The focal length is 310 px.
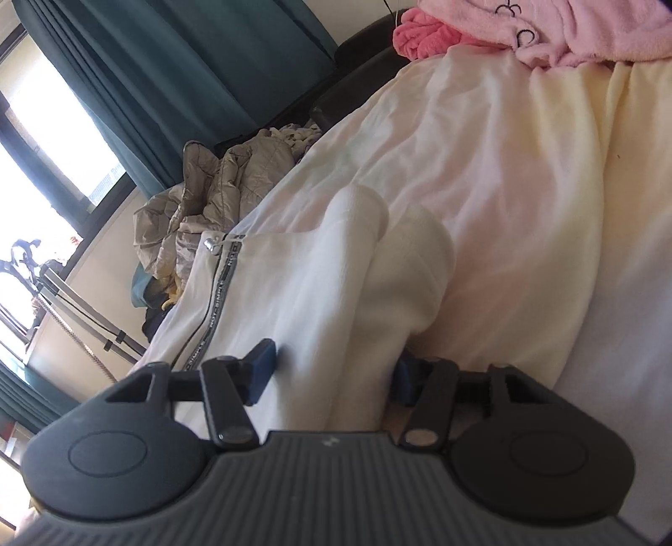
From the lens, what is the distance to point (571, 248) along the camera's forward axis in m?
0.115

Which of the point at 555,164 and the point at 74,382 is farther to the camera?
the point at 74,382

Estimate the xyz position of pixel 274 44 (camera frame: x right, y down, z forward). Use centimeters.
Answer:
(-27.7, -113.0, 125.6)

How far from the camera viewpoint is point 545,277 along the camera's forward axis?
117 millimetres

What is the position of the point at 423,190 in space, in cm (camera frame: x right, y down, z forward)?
(6.9, -5.9, 21.9)

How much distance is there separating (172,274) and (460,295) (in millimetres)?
999

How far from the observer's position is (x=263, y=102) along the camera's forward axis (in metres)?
1.317

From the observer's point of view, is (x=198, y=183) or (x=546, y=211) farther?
(x=198, y=183)

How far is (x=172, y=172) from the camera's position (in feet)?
3.799

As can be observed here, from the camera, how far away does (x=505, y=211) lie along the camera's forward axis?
16.0 centimetres

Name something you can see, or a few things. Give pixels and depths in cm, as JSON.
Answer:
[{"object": "cream blanket", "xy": [546, 177], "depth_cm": 15.4}]

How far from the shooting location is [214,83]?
1.141 m

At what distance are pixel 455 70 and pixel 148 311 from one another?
1.188 metres

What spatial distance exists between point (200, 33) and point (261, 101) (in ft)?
1.590

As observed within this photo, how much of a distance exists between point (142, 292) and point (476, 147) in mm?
1159

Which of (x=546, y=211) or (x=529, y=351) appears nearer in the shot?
(x=529, y=351)

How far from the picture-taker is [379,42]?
3.536 feet

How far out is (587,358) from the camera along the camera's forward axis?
0.084 meters
